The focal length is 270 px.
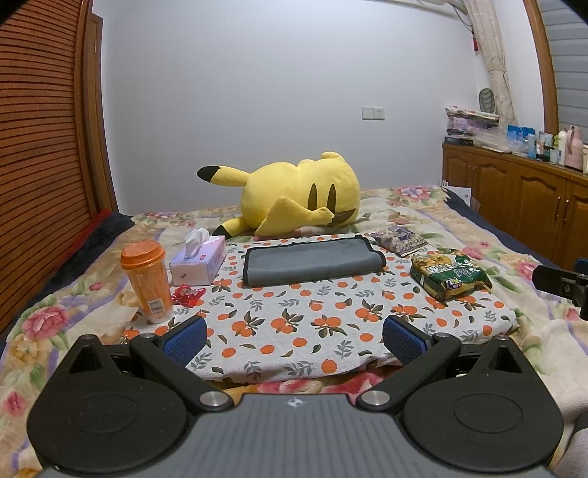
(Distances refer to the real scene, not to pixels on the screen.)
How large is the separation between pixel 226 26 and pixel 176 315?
6.411ft

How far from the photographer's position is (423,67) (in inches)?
61.93

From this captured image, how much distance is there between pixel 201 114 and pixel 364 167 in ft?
4.03

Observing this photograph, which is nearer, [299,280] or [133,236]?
[299,280]

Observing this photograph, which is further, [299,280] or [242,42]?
[242,42]

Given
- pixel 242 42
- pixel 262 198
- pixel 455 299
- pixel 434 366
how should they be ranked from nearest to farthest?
pixel 434 366 → pixel 455 299 → pixel 262 198 → pixel 242 42

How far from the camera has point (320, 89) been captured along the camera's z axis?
164.1 centimetres

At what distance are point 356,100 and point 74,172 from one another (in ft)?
5.77

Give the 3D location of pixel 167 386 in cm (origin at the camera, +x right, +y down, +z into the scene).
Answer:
(-3.8, 3.8, 6.7)

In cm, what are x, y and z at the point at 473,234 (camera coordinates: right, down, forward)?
(59.2, -6.9, 77.9)

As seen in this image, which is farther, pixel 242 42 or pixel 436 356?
pixel 242 42

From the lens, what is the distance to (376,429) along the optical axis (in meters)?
0.05

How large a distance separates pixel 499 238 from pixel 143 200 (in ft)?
7.19

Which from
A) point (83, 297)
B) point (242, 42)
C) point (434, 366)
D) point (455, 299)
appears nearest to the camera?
point (434, 366)

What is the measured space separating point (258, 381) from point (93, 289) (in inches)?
19.98

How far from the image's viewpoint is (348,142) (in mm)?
1813

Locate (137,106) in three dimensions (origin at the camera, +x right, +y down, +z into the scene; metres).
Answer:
(-1.163, -1.083, 1.533)

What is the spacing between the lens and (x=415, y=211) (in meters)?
1.00

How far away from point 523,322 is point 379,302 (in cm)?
29.3

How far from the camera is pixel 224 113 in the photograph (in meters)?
1.65

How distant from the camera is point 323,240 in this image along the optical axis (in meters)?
0.76

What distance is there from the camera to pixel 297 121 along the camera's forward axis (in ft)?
5.66

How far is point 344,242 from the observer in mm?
705
